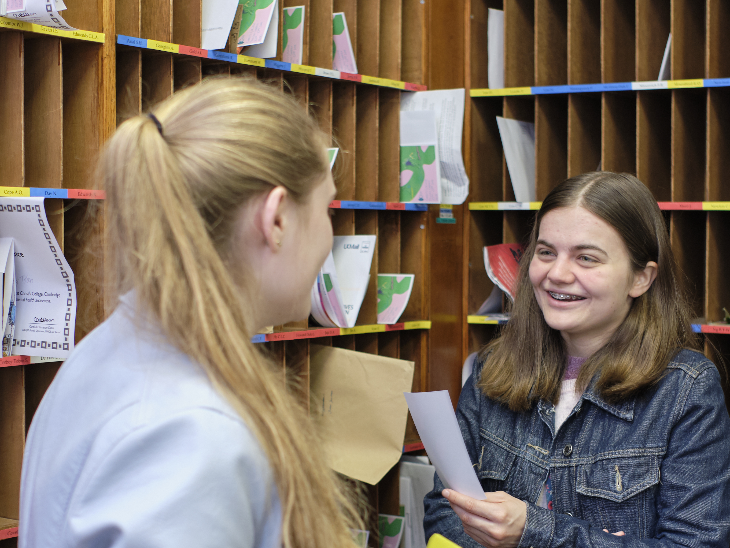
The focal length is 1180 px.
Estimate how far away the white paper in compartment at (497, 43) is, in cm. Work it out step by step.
Edge pixels: (496, 8), (495, 88)
Actual size ~ 20.9 cm
Size in the image = sqrt((496 - 495)**2 + (88 - 8)**2) = 80 px
Distance from the camera = focal length * actual size / size in the image = 1180 * 20.9 / 80 = 308.3 cm
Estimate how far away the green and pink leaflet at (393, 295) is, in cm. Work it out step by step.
Edge pixels: (393, 274), (393, 323)
Actual size ~ 12.1 cm
Size in the image = 323 - 274 = 49 px
Distance from the camera = focal length * actual size / size in the image = 1180 * 12.1 / 49 = 291.4 cm
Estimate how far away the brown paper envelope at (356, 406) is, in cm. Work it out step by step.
Edge pixels: (364, 352), (364, 482)
Actual size ~ 28.8 cm
Size in the image = 482 - 352 = 130 px
Distance from the camera = focal length * actual size / size in the image = 1180 * 28.8 / 130 = 261.4 cm
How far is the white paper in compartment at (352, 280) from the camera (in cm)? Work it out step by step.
Edge pixels: (357, 234), (348, 326)
Actual size ~ 21.3 cm
Size in the image = sqrt((357 - 348)**2 + (326 - 234)**2) = 92 px
Distance from the camera = focal length * actual size / size in the image = 1180 * 21.3 / 92 = 273.2 cm
